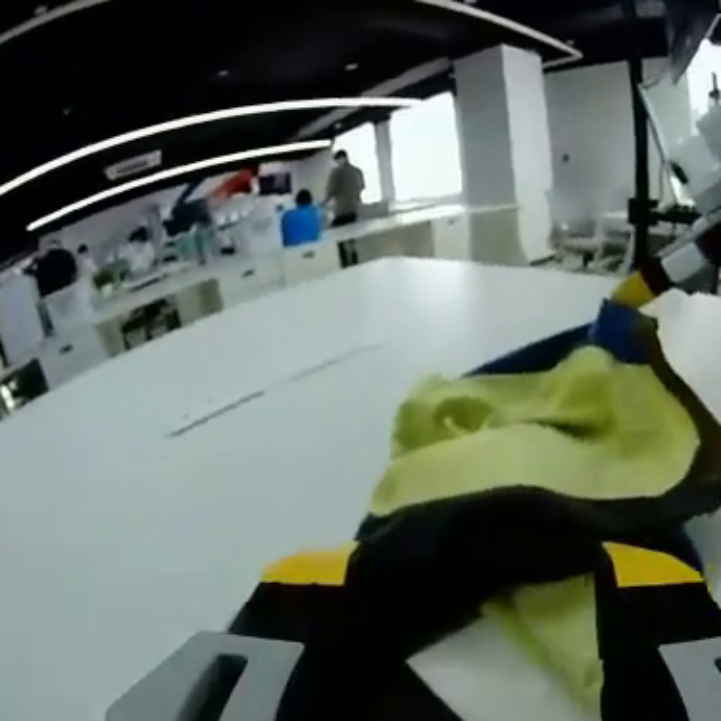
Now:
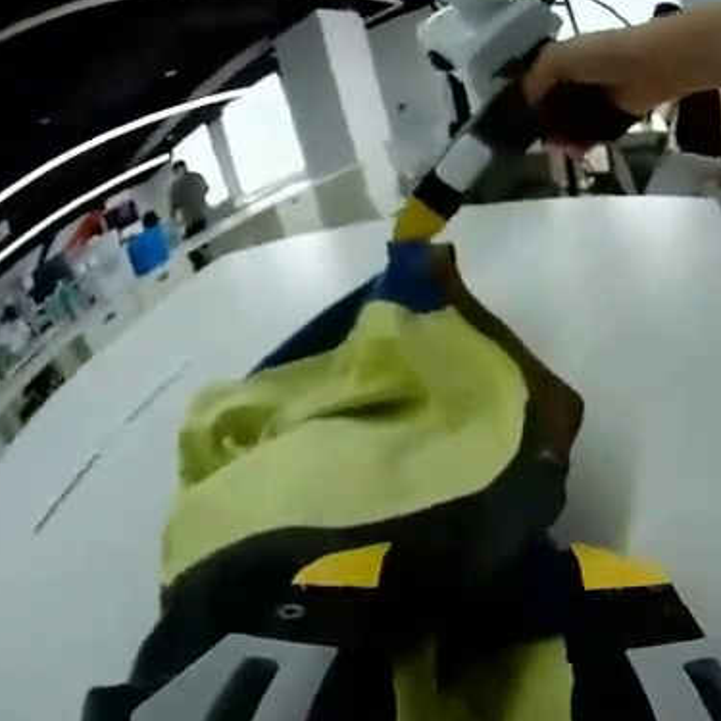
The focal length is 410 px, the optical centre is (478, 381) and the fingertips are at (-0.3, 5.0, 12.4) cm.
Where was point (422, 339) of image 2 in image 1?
[623, 383]
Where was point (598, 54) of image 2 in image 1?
out of view
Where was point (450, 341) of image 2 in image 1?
[642, 390]
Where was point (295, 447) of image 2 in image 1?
[515, 438]
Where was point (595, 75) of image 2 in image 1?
out of view
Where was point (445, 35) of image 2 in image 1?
[693, 160]
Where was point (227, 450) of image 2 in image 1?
[448, 429]
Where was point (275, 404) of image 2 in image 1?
[493, 404]
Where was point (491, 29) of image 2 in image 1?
out of view
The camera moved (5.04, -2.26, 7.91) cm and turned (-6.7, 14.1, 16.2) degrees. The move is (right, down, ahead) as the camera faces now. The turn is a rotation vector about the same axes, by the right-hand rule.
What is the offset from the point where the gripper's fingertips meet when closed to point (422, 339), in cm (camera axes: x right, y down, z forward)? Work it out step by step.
In image 1: (623, 383)
Lens distortion: too large to triangulate
Depth by eye ≈ 20.7 cm
Right of the camera = (x - centre x) × depth / focal length = (422 - 478) × 20.7 / 410 = -2.8 cm
Down from the camera = (y - centre y) × depth / focal length = (339 - 381) × 20.7 / 410 = -2.1 cm
From the fingertips = (right, down, depth) - fingertips = (-2.8, -2.1, 20.7) - (-0.3, 5.0, 12.4) = (-2.5, -7.1, 8.3) cm
Between the fingers? no
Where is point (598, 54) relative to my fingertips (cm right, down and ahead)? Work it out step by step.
In image 1: out of view, so can't triangulate
Depth by eye ≈ 16.0 cm
Right of the camera ≈ 6.5 cm
Down from the camera ≈ -17.5 cm
From the fingertips = (right, down, depth) - fingertips = (6.5, -17.5, 16.0) - (-0.3, 5.0, 12.4) = (6.8, -22.5, 3.6) cm
Between the fingers? no
